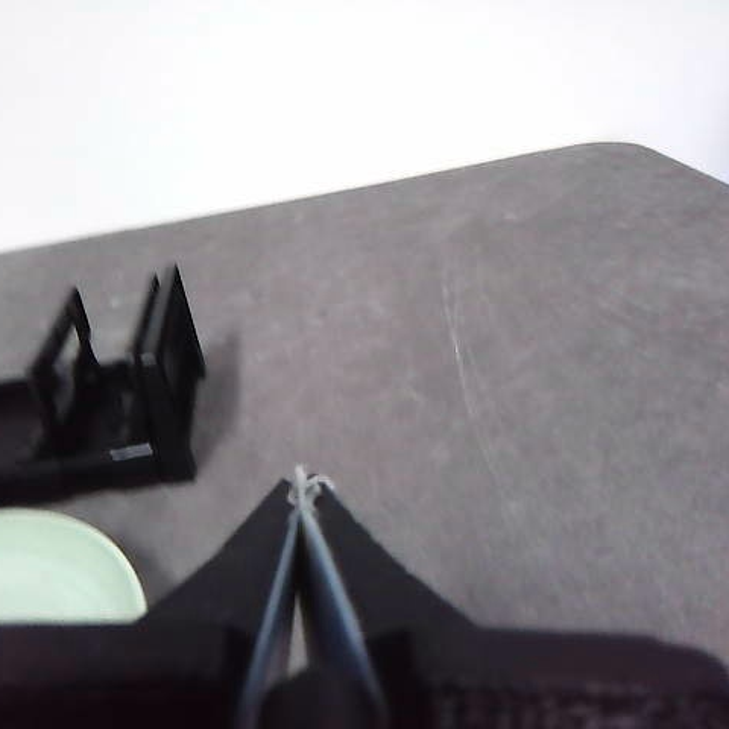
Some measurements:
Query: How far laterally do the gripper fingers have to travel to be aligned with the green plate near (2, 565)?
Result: Left: 14.8 cm.
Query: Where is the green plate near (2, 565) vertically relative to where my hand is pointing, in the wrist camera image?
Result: Down: 14.2 cm.
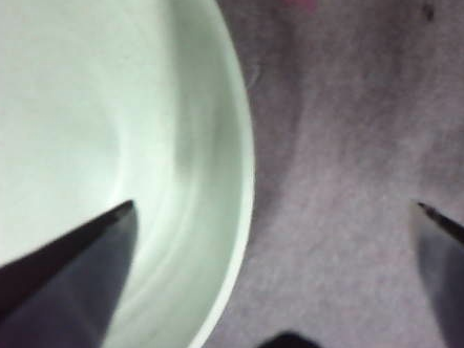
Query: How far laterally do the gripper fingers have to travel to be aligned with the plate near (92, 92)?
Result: Left: 6.1 cm.
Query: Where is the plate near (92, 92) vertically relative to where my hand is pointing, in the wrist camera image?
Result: Up: 2.6 cm.
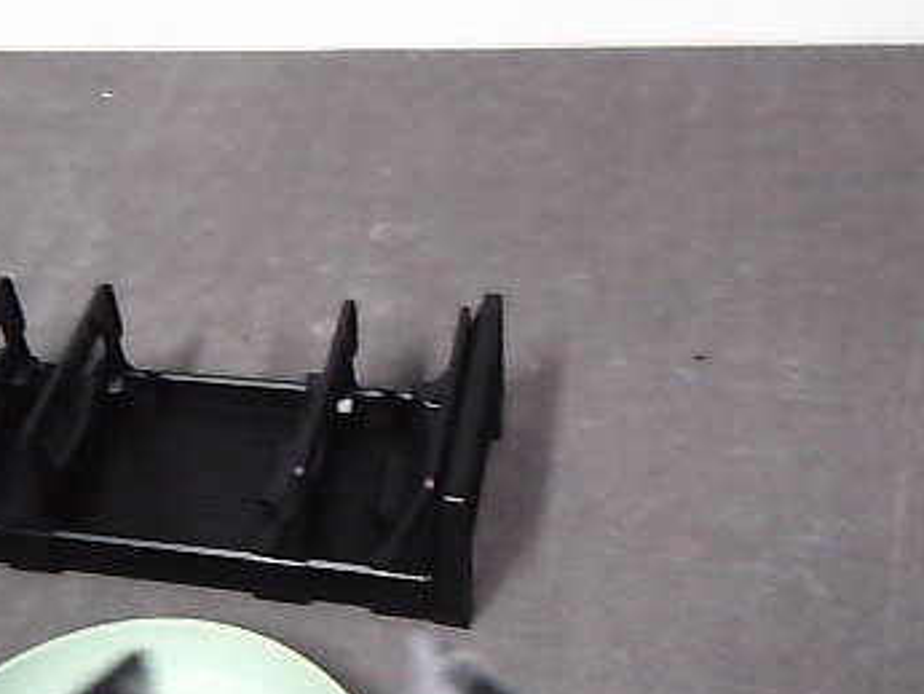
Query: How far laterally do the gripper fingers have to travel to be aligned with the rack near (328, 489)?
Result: Right: 1.1 cm.
